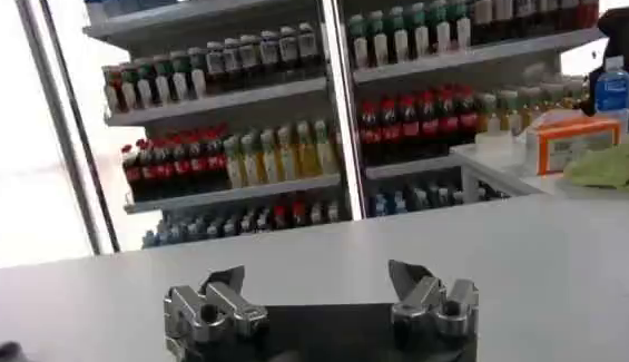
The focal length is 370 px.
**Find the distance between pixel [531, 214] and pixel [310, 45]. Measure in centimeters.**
103.4 centimeters.

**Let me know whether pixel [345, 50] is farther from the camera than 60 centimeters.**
Yes.

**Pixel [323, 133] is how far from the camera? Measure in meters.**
1.395 meters.

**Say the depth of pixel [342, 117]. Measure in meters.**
1.235 meters.

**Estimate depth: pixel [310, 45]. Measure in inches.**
54.1 inches.

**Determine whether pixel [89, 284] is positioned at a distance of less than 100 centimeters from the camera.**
Yes.

